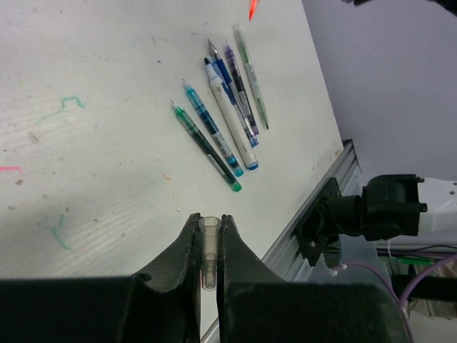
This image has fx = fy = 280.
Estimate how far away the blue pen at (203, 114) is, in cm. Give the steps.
Physical span: about 12.2 cm
Edge pixels: (183, 80), (240, 175)
Apparent span = sqrt((240 - 183)^2 + (175 - 80)^2) = 111 px
Distance from the camera = focal length * physical span / apparent span = 280 * 12.2 / 111 = 30.8 cm
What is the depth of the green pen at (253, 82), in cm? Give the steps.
Physical span: about 14.5 cm
Edge pixels: (235, 26), (268, 128)
Apparent span = sqrt((268 - 235)^2 + (128 - 26)^2) = 107 px
Distance from the camera = focal length * physical span / apparent span = 280 * 14.5 / 107 = 37.9 cm
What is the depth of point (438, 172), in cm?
63.0
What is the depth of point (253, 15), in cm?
41.9
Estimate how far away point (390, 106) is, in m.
0.63
